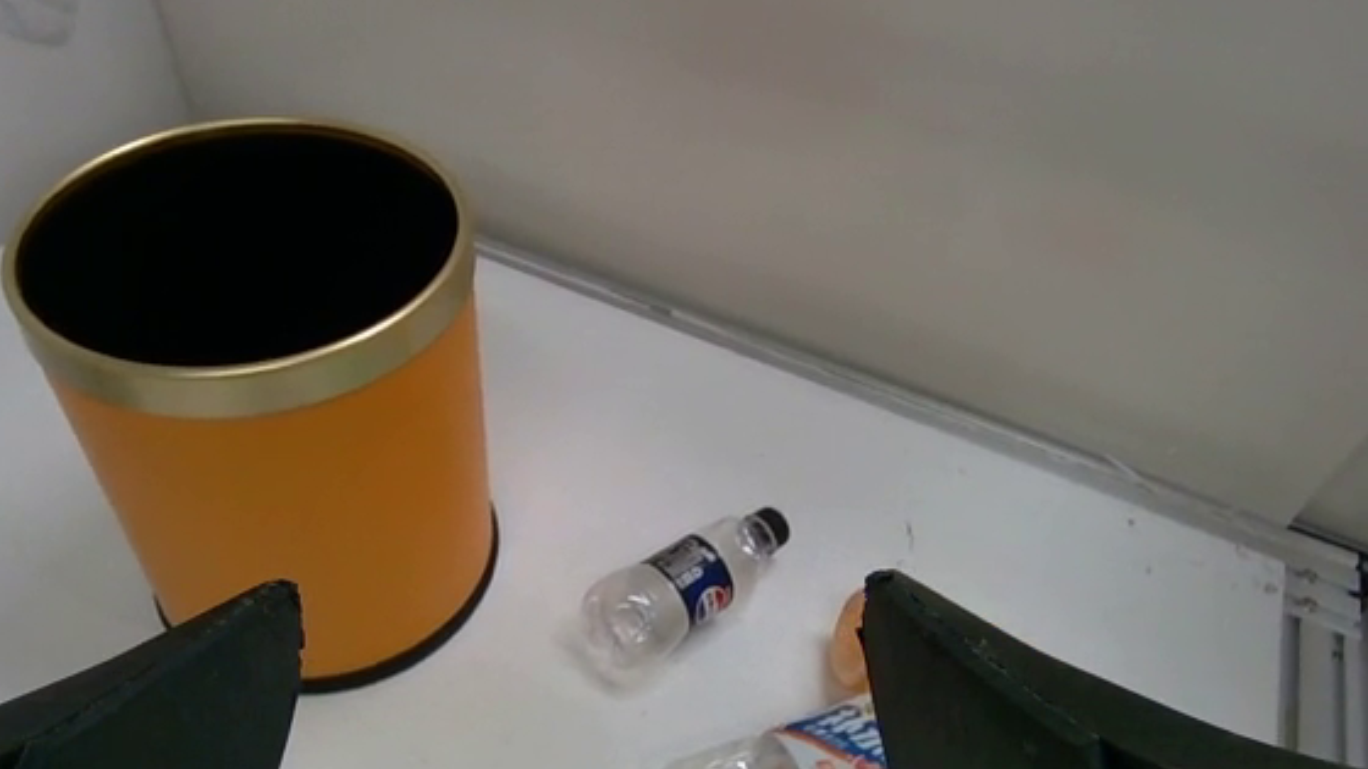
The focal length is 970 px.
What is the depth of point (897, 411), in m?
0.797
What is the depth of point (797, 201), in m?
0.775
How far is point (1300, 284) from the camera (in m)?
0.638
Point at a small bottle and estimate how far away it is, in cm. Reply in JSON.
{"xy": [646, 606], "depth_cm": 59.2}
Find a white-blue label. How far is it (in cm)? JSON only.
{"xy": [836, 745], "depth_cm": 52.3}
